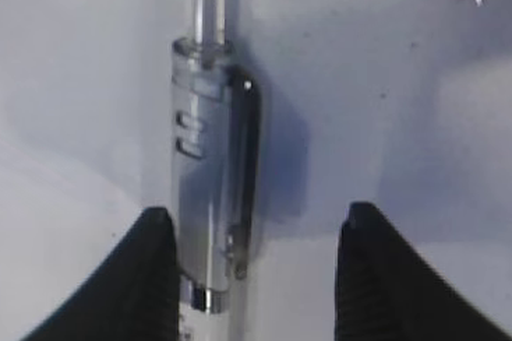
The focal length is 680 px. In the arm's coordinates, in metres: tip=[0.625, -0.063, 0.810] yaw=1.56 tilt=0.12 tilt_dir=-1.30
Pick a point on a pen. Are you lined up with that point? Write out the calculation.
Pen: pixel (216, 97)
Going straight down, the gripper lands at: (254, 203)
Gap right in the image ≈ -0.006 m
Gap up in the image ≈ 0.022 m
Image right, in the arm's axes = (cos(yaw), sin(yaw)) = (cos(1.56), sin(1.56)) = (0.011, 1.000)
Image up, in the arm's axes = (-sin(yaw), cos(yaw)) = (-1.000, 0.011)
Move = gap right × image right + gap up × image up = -0.006 × (0.011, 1.000) + 0.022 × (-1.000, 0.011) = (-0.022, -0.006) m
Goal = tip + move = (0.625, -0.063) + (-0.022, -0.006) = (0.603, -0.069) m
Length of the move = √((-0.022)² + (-0.006)²) = 0.023 m
Lined up (within 0.02 m)? 0.023 ≥ 0.02, so no
